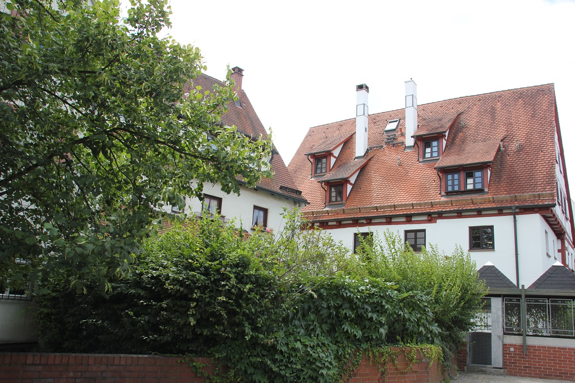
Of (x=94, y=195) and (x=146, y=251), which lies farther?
(x=146, y=251)

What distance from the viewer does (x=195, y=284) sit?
7848mm

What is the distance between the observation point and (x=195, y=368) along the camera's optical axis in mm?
7742

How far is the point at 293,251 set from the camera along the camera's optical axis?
984cm

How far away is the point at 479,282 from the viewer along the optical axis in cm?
1678

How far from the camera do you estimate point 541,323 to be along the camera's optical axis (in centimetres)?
1784

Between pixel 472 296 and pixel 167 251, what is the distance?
35.3 feet

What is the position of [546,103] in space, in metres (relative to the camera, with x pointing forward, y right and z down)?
(27.55, 13.83, -4.70)

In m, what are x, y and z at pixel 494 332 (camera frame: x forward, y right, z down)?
(18.44, 7.40, 5.04)

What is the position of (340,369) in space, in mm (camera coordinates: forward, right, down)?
(9484, 975, 3279)

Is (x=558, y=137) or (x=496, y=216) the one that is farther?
(x=558, y=137)

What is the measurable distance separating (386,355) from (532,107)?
2211cm

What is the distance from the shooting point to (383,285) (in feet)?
34.7

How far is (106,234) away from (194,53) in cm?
287

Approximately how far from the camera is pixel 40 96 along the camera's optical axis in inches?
252

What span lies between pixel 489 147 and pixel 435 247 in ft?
22.3

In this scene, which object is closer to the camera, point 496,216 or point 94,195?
point 94,195

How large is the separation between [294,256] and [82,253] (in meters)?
4.82

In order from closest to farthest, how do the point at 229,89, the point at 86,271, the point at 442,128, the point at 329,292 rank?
the point at 86,271 < the point at 229,89 < the point at 329,292 < the point at 442,128

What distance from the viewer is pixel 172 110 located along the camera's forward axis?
739 cm

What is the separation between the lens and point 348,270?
452 inches

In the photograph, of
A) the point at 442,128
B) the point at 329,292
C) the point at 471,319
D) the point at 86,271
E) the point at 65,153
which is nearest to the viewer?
the point at 86,271

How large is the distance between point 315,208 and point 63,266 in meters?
24.0
